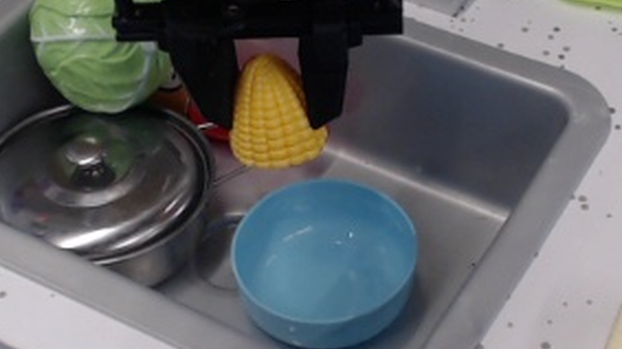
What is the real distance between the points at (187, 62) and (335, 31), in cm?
5.3
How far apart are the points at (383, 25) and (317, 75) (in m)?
0.029
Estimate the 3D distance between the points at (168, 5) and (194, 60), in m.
0.021
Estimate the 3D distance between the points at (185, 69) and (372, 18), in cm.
6.7
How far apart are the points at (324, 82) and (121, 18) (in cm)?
7.3
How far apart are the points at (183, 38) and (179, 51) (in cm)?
0.7
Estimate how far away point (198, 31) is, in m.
0.451
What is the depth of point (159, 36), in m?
0.462
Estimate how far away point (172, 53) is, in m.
0.455
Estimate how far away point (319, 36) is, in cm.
44.7
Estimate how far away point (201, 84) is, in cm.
46.7
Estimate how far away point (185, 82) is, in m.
0.466
